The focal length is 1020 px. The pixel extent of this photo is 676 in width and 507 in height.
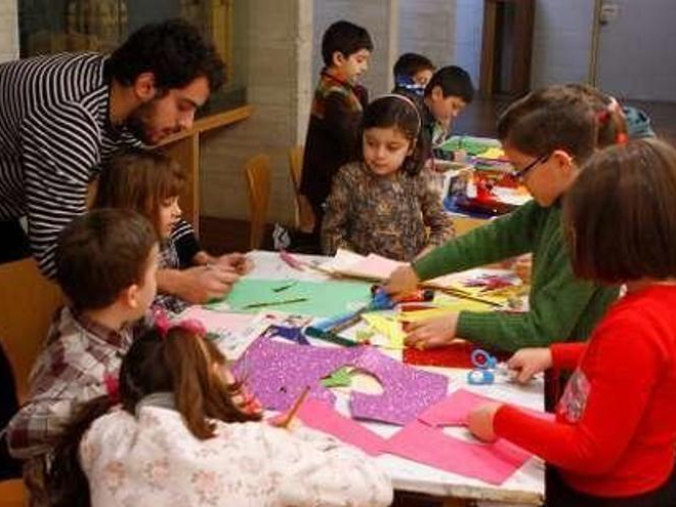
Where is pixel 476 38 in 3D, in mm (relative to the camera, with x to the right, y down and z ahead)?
(1547, -2397, 11385)

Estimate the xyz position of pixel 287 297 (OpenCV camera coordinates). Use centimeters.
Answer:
(-13, 11, 254)

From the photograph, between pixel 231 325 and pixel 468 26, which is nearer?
pixel 231 325

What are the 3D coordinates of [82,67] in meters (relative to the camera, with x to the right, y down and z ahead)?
(-0.59, -0.43, 2.36)

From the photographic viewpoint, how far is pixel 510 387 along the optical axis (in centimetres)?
204

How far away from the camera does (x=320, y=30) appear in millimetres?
6864

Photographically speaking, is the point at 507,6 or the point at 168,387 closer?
the point at 168,387

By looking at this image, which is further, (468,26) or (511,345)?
(468,26)

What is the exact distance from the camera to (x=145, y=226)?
2.02m

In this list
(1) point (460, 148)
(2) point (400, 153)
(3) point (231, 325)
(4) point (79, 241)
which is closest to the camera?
(4) point (79, 241)

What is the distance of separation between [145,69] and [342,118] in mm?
1942

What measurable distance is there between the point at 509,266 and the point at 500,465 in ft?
3.89

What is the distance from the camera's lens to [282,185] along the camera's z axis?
18.9 feet

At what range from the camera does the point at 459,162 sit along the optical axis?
14.8 ft

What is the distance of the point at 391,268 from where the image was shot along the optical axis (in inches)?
107

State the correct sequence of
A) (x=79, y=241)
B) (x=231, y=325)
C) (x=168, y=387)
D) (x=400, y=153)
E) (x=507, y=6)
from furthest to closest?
(x=507, y=6) → (x=400, y=153) → (x=231, y=325) → (x=79, y=241) → (x=168, y=387)

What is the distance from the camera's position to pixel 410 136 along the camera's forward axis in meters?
3.16

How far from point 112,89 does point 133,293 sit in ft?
2.01

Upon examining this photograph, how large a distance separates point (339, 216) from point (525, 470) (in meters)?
1.62

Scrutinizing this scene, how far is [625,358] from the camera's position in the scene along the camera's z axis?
1.59 metres

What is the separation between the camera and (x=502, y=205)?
375cm

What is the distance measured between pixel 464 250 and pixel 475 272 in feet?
0.83

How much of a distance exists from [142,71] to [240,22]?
11.0 feet
